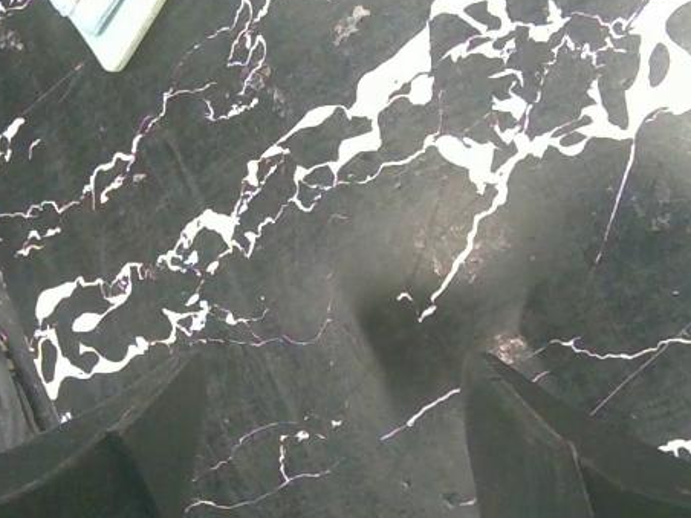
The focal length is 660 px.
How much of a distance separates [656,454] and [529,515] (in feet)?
0.067

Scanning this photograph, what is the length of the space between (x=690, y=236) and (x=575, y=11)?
62 millimetres

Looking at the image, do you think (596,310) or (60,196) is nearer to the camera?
(596,310)

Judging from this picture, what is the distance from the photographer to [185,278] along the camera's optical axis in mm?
225

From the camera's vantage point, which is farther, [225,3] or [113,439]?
[225,3]

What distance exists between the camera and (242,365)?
0.716ft

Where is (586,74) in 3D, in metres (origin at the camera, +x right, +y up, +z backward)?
(0.060, 0.046, -0.166)

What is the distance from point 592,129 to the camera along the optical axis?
0.547 ft

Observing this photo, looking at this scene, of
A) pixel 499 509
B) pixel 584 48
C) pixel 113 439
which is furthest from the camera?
pixel 584 48

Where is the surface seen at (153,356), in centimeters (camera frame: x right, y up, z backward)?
(-6.8, -3.5, -23.4)

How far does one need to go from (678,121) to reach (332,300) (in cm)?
10.4

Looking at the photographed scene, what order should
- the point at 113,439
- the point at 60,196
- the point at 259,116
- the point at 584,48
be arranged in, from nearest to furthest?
the point at 113,439
the point at 584,48
the point at 259,116
the point at 60,196

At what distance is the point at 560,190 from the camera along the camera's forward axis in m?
0.171

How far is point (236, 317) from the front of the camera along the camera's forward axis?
0.714 feet

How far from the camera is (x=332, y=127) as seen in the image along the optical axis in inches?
7.75

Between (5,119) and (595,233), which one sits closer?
(595,233)

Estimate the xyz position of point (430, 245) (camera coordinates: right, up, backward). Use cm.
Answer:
(2.4, 0.4, -18.7)

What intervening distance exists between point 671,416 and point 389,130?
0.106 meters

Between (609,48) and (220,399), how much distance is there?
158 millimetres

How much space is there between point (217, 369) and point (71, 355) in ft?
0.227

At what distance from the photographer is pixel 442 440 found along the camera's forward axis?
19.1 cm

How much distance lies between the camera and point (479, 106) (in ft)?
0.584

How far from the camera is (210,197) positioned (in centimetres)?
21.8
